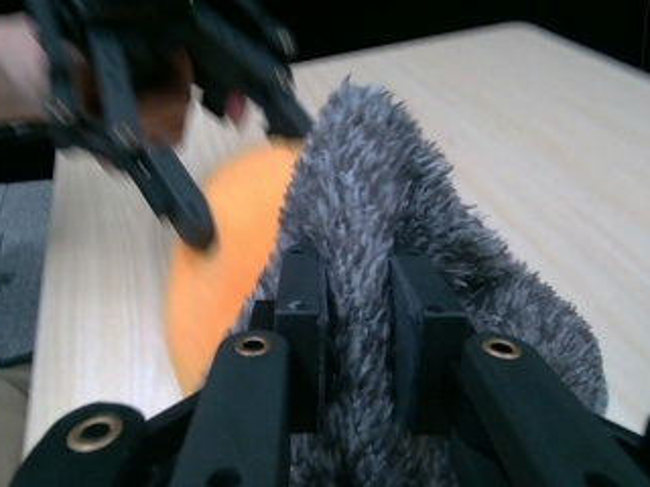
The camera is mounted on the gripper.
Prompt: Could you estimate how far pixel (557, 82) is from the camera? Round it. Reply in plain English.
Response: It's roughly 48 centimeters from the lens.

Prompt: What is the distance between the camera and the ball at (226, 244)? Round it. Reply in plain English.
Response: Depth: 14 centimeters.

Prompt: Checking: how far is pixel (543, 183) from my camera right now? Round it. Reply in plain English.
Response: Depth: 35 centimeters.

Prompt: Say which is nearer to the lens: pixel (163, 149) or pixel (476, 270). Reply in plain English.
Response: Pixel (476, 270) is nearer.

